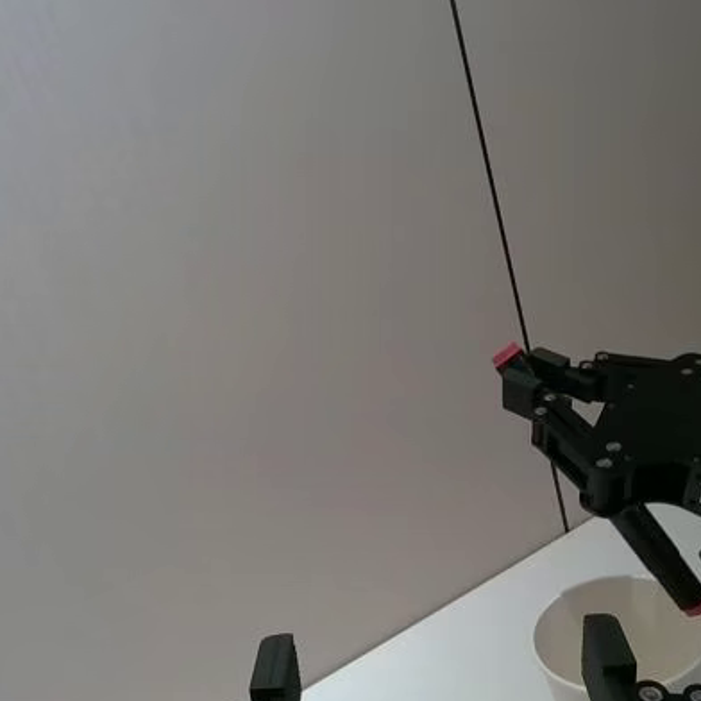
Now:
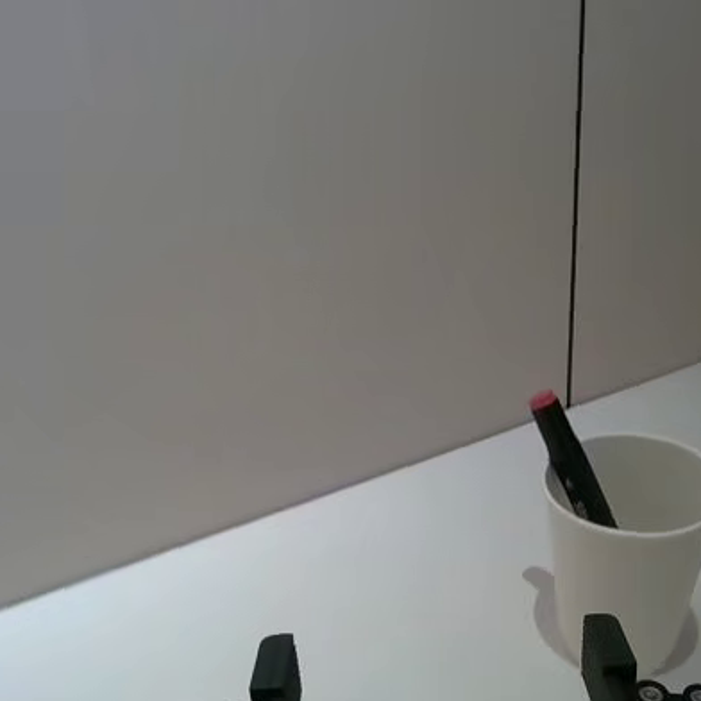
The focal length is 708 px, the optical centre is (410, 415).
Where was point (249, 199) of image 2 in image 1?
[224, 411]
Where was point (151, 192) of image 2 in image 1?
[135, 425]
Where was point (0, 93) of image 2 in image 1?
out of view
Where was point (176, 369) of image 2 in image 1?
[181, 576]
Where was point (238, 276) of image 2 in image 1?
[226, 480]
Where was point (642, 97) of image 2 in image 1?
[566, 243]
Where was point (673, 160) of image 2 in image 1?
[609, 288]
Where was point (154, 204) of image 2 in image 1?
[140, 435]
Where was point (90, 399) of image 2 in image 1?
[105, 622]
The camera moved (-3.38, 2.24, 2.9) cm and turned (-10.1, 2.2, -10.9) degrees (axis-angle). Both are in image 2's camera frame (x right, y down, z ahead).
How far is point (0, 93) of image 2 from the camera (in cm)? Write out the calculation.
Match in image 1: out of view, so can't triangulate
Depth ≈ 34.6 cm
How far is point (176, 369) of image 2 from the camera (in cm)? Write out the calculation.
Match in image 1: (181, 576)
Lens distortion: small
Without the rotation = (181, 576) rotated by (10.1, -2.2, 10.9) degrees = (141, 402)
Shift in x = 141 - 176 = -35 px
Pixels from centre = 141 - 410 = -269 px
Depth = (focal length × move right - pixels from centre × move ahead) / shift = (708 × (-3.38) - (-269) × 2.9) / (-35) = (-2393.04 - (-780.1)) / (-35) = -1612.94 / (-35) = 46.1 cm
